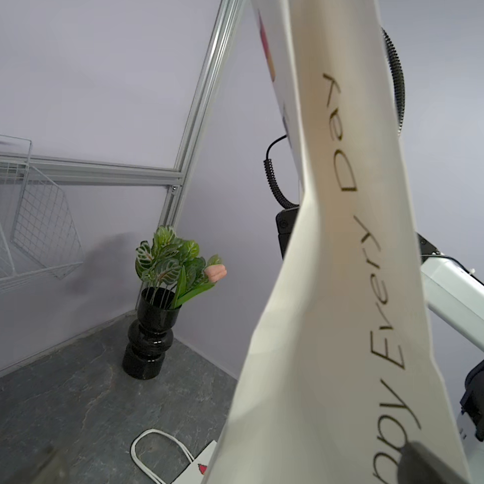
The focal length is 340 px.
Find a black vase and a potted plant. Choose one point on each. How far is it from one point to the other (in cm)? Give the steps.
Black vase: at (149, 331), depth ~ 73.0 cm
Potted plant: at (176, 274), depth ~ 72.0 cm
Gap in the image plane ~ 12.9 cm
Depth gap = 73.0 - 72.0 = 1.0 cm
Total distance = sqrt(gap in the image plane**2 + depth gap**2) = sqrt(12.9**2 + 1.0**2) = 12.9 cm
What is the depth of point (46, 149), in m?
0.551
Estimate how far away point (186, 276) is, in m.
0.713
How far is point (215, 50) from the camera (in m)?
0.797
